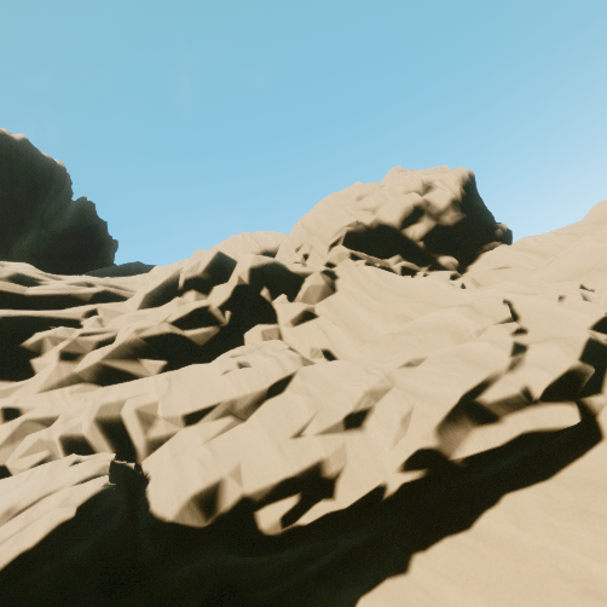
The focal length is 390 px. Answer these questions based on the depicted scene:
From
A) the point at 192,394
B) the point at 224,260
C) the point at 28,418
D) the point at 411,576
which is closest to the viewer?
the point at 411,576

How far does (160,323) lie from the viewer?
15.3m

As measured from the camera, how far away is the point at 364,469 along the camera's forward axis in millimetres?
7863

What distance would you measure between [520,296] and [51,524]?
1211 centimetres

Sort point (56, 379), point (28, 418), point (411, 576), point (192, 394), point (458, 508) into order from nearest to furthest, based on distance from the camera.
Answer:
point (411, 576) → point (458, 508) → point (192, 394) → point (28, 418) → point (56, 379)

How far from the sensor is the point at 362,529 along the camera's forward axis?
8747 millimetres

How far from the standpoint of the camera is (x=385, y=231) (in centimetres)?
2169

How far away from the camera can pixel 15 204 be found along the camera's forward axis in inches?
1670

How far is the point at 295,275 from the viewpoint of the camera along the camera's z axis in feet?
55.4

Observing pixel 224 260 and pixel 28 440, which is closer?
pixel 28 440

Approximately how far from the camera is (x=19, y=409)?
12.4m

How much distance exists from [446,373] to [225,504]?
5.44 m

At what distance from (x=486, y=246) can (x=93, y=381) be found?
2124 cm

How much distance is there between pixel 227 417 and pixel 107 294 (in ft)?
39.2

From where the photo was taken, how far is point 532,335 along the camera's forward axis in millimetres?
9605

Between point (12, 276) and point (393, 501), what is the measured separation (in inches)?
755

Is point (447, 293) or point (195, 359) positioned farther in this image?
point (195, 359)

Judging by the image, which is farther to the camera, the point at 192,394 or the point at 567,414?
the point at 192,394

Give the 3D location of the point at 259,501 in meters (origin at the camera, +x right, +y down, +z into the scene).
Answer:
(-0.93, 4.19, 7.90)

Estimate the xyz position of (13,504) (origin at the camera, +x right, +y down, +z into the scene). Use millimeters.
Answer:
(-5082, 3551, 6604)

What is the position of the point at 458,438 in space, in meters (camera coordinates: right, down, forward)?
(3.06, 2.67, 7.43)

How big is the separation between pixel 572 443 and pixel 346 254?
42.2ft

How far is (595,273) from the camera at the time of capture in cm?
1409
